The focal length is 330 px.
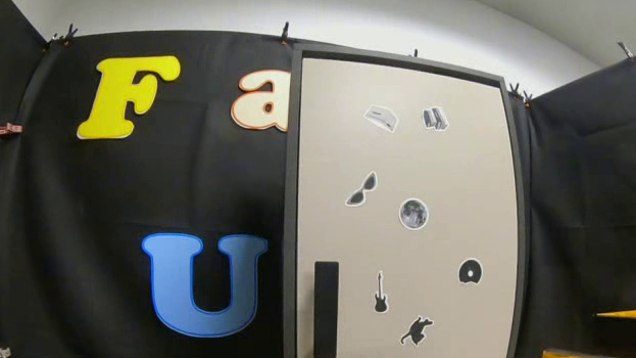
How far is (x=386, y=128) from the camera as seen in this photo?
48.7cm

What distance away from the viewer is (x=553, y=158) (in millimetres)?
1163

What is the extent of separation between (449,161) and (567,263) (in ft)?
3.410

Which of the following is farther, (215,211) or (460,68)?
(215,211)

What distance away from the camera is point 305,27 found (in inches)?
43.31

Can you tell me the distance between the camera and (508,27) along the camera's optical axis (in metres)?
1.418

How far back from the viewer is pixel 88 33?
0.872 metres

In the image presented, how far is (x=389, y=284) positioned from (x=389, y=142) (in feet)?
0.776

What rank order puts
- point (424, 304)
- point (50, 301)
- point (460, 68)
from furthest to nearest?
point (50, 301) > point (460, 68) > point (424, 304)

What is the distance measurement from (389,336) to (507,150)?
0.399 meters

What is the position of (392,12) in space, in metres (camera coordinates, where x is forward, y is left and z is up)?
(1.239, -0.319, 0.834)

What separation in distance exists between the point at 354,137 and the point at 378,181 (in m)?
0.081

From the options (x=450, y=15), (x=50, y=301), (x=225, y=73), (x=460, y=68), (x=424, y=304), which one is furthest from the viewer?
(x=450, y=15)

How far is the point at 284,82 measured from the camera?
3.311ft

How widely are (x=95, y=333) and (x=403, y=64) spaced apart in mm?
1039

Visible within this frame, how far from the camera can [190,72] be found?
0.925m

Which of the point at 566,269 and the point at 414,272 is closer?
the point at 414,272

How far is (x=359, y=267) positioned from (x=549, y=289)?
116.4 centimetres

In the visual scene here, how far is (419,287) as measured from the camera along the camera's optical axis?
17.14 inches

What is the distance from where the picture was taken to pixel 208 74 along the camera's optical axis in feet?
3.086

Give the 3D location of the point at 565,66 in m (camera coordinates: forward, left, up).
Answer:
(1.464, -1.479, 0.838)

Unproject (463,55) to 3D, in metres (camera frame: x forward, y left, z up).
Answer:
(1.261, -0.637, 0.639)
